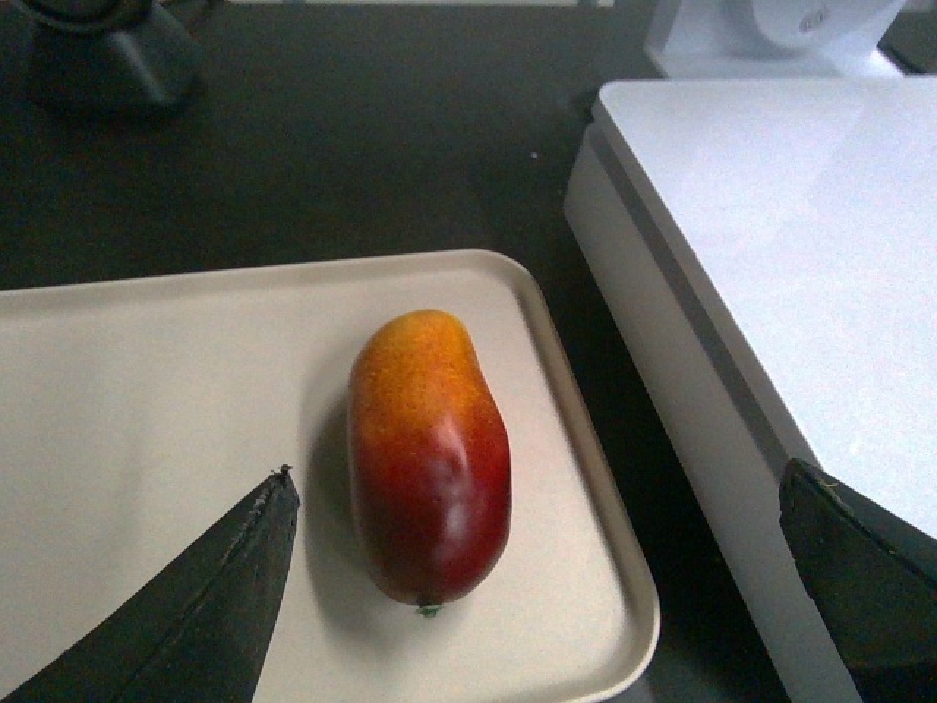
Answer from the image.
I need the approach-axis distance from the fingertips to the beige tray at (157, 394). Something like 145 millimeters.
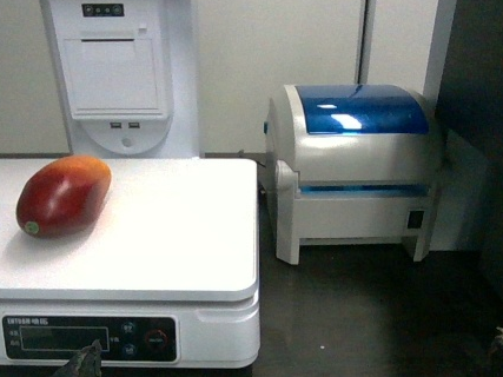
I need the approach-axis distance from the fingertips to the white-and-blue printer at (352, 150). Something like 388 millimeters.
